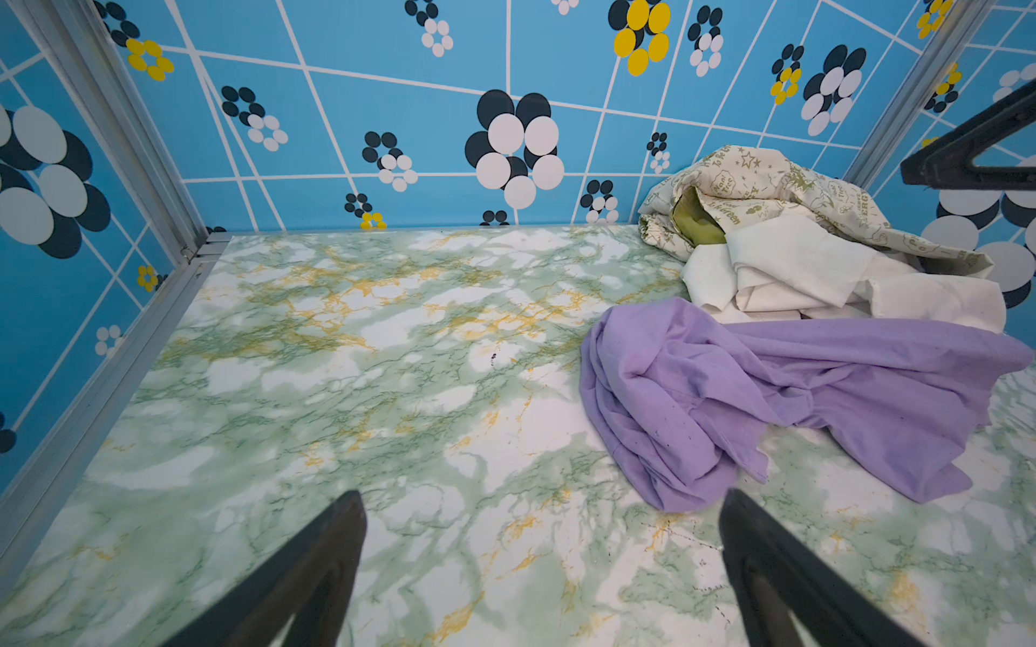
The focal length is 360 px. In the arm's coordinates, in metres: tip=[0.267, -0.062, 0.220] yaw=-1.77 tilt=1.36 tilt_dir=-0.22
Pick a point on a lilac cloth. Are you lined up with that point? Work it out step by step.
Lilac cloth: at (685, 383)
Spot straight below the gripper: below the picture
Gap right in the picture ≈ 0.157 m
Gap up in the picture ≈ 0.172 m
Picture right, in the arm's axes = (cos(yaw), sin(yaw)) = (cos(-1.77), sin(-1.77)) = (-0.198, -0.980)
Picture up, in the arm's axes = (-sin(yaw), cos(yaw)) = (0.980, -0.198)
Move = gap right * picture right + gap up * picture up = 0.157 * (-0.198, -0.980) + 0.172 * (0.980, -0.198) = (0.137, -0.188) m
Target = tip + move = (0.267, -0.062) + (0.137, -0.188) = (0.404, -0.250) m
Length of the move = sqrt(0.137^2 + (-0.188)^2) = 0.233 m
Lined up (within 0.02 m)? 0.233 >= 0.02, so no
